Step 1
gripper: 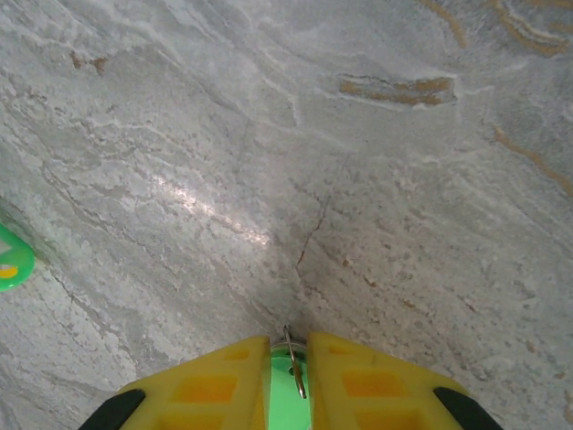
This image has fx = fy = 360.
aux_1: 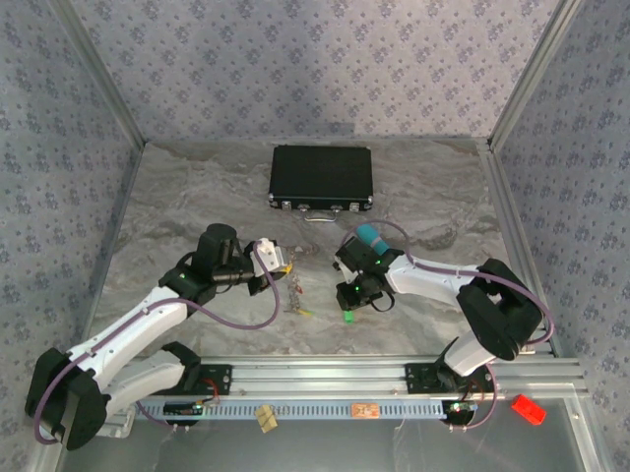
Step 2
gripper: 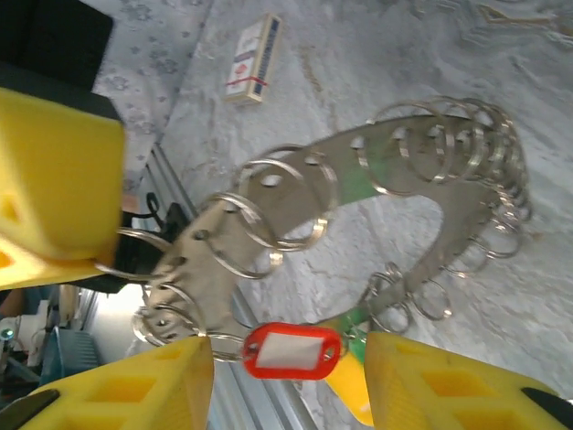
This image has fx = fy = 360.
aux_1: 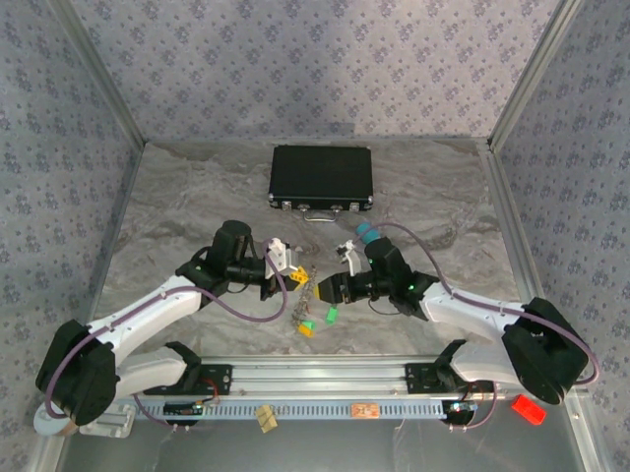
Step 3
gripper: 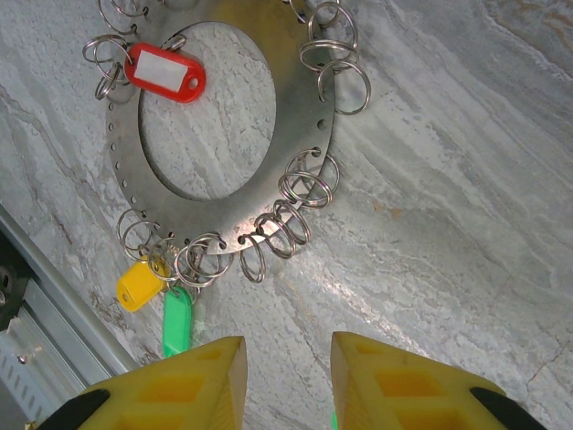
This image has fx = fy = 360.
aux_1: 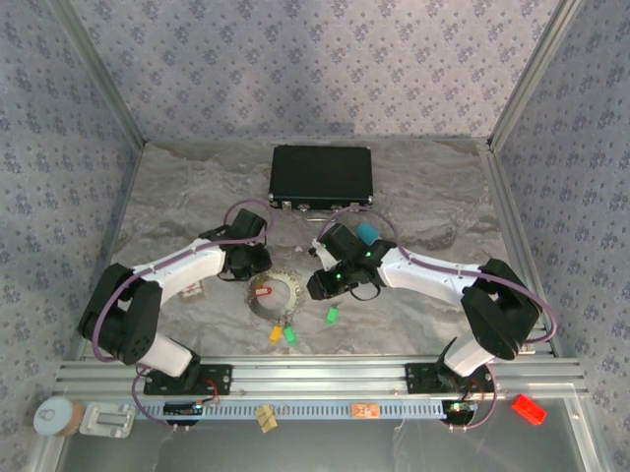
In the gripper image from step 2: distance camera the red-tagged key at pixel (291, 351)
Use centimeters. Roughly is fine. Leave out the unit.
12
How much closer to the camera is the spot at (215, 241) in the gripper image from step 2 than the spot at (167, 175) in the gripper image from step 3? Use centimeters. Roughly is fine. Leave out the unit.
10
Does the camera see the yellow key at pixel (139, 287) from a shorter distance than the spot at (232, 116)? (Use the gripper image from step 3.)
no
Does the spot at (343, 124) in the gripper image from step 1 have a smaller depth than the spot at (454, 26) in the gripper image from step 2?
yes
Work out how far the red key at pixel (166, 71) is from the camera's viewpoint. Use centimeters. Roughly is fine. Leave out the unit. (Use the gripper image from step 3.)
18
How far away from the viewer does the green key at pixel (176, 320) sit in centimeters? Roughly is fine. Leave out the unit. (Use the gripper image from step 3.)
20
